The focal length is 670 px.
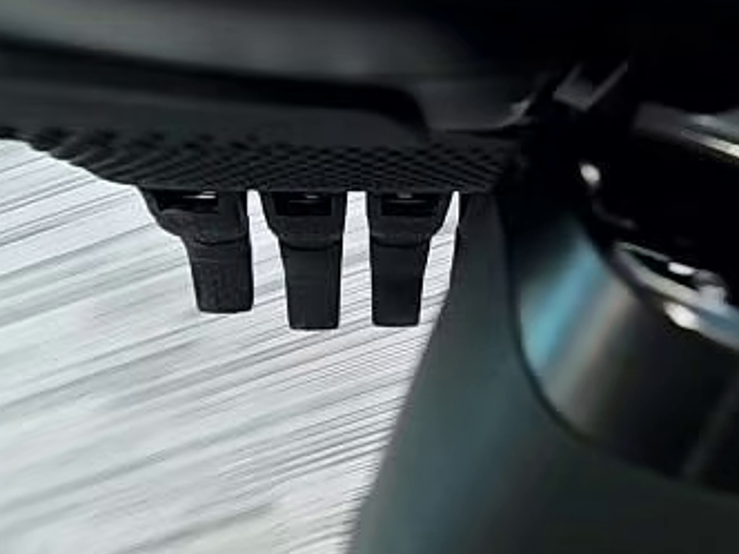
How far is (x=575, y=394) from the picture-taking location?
0.079 m

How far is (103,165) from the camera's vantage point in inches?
3.18

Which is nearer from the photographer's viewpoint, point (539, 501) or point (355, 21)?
point (355, 21)

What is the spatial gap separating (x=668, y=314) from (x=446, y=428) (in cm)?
3.5

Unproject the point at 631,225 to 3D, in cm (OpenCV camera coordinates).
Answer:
(3.1, -0.6, 7.7)

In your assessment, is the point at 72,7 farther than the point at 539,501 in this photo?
No

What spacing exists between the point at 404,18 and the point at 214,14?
0.016 metres

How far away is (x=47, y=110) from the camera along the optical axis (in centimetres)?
6.5

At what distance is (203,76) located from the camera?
0.062 m

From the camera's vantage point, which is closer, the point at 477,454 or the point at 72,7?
the point at 72,7

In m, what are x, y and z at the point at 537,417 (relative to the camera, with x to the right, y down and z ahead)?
(0.021, 0.017, 0.082)

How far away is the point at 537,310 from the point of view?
8.1 centimetres

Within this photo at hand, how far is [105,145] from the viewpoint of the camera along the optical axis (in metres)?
0.074

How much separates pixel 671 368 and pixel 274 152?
5.1 cm

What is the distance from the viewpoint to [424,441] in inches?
3.91

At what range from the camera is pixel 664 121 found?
65mm

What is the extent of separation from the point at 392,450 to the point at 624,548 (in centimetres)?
3.8

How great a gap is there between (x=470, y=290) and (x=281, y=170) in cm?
3.0

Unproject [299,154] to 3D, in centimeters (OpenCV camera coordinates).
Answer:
(-0.8, -1.4, 7.6)

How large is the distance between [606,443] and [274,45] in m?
0.058

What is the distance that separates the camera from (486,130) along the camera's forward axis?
6.9 centimetres
